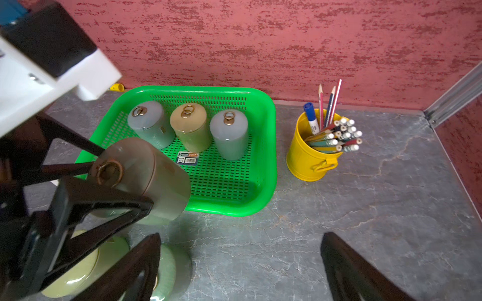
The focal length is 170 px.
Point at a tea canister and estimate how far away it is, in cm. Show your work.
Location: (228, 127)
Edges: (228, 109), (230, 160)
Size in pixels = √((230 − 228)² + (160 − 109)²) = 51 px
True size ≈ 10.8 cm
Depth = focal length × true size ÷ size in pixels = 170 × 10.8 ÷ 51 = 36.0 cm
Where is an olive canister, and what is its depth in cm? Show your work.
Location: (188, 116)
Edges: (185, 103), (195, 152)
Size in pixels = √((195 − 185)² + (152 − 103)²) = 50 px
True size ≈ 10.9 cm
Depth = focal length × true size ÷ size in pixels = 170 × 10.9 ÷ 50 = 37.1 cm
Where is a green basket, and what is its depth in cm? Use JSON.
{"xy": [231, 186], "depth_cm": 37.5}
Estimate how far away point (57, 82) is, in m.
0.10
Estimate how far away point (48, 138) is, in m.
0.15
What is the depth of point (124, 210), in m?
0.15
